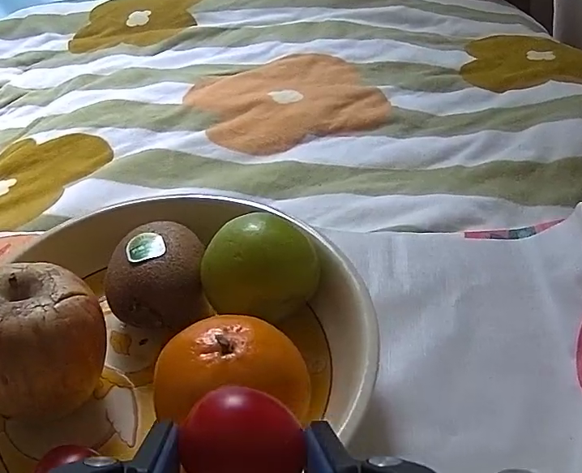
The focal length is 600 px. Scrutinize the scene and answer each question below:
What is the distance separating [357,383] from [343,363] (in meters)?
0.025

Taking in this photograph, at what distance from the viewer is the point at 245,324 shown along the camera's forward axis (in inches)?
8.95

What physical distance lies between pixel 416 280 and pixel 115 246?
0.536 ft

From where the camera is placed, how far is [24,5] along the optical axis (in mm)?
1503

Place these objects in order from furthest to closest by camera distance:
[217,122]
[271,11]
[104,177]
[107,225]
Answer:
[271,11], [217,122], [104,177], [107,225]

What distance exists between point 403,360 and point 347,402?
5.9 cm

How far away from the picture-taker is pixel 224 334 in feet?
0.723

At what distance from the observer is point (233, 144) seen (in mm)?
762

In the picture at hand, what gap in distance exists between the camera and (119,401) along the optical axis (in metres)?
0.258

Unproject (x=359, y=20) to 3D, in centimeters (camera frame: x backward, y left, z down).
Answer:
(-103.1, -12.7, -38.6)

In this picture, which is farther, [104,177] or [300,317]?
[104,177]

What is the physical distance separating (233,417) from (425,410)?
0.483 feet

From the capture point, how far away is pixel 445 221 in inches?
24.17

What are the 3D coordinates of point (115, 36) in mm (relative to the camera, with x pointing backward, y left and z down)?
(-1092, 330, -391)

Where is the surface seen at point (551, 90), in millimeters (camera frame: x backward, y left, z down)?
(-784, -369, -210)

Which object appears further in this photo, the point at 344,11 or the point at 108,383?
the point at 344,11

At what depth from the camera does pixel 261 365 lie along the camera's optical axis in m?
0.213

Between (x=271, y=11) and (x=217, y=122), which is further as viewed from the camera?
(x=271, y=11)

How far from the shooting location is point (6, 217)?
2.205ft

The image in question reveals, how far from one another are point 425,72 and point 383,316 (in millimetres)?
678

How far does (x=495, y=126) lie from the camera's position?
29.60 inches

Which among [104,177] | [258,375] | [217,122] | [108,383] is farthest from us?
[217,122]

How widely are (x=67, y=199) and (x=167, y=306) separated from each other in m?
0.449
